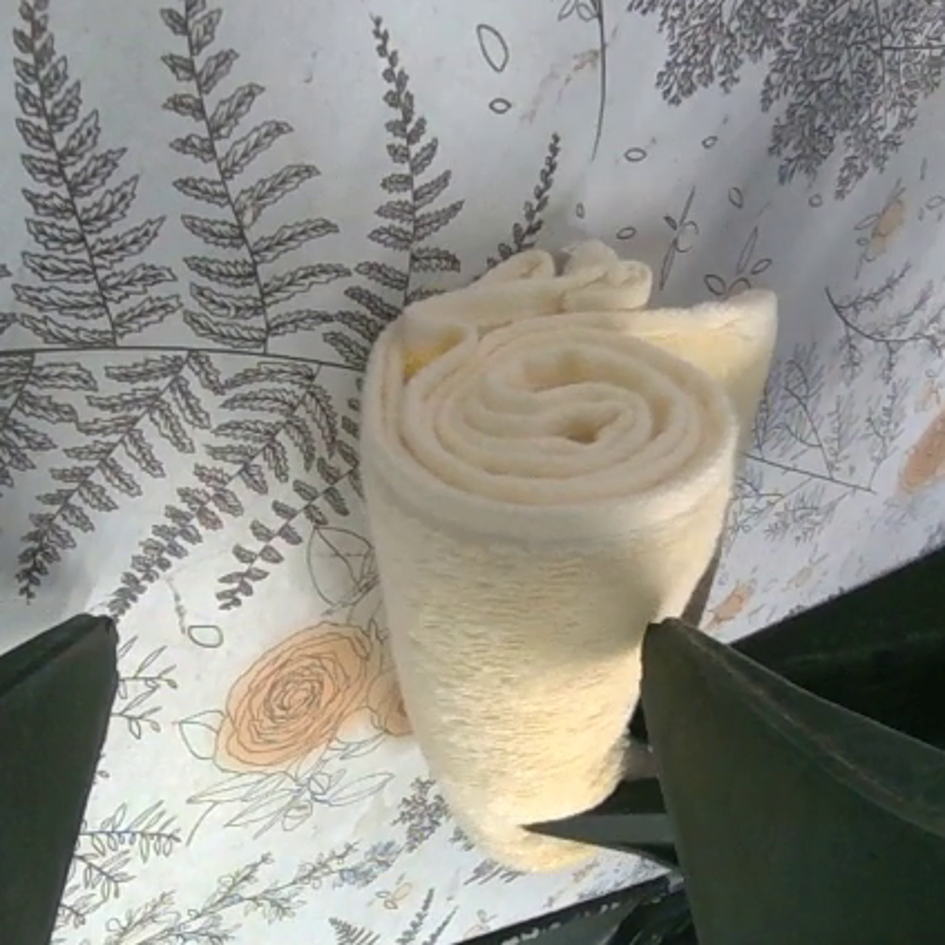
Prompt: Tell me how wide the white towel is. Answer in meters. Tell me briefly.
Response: Just about 0.052 m.

